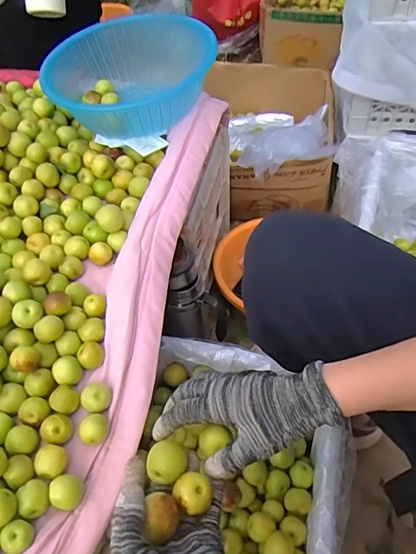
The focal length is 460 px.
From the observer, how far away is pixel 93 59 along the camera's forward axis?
0.833 metres

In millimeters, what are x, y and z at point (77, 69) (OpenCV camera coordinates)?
(-239, -381, 834)

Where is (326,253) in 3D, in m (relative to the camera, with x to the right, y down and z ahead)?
(0.119, -0.023, 0.467)

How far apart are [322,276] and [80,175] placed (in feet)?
1.421

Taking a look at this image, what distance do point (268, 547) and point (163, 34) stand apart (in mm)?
817

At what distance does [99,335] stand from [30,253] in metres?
0.174

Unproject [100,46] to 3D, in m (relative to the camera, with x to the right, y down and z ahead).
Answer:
(-0.195, -0.417, 0.827)

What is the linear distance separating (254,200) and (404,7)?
47.1 centimetres

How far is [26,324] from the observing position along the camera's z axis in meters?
0.523

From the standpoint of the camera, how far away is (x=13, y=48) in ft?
3.447

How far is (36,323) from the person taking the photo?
0.516 metres

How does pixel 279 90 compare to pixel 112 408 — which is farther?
pixel 279 90

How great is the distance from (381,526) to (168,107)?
74.1 cm

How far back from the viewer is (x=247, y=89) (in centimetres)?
132.2

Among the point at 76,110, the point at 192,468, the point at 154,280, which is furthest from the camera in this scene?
the point at 76,110

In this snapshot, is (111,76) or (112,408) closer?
(112,408)

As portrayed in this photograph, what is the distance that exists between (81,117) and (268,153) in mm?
397

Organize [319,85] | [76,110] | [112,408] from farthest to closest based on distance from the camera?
[319,85], [76,110], [112,408]

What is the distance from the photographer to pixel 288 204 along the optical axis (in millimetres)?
1125

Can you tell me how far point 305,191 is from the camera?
107.9 cm

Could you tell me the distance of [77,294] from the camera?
1.868ft

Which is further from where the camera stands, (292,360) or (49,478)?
(292,360)

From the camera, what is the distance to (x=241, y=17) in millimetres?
1642
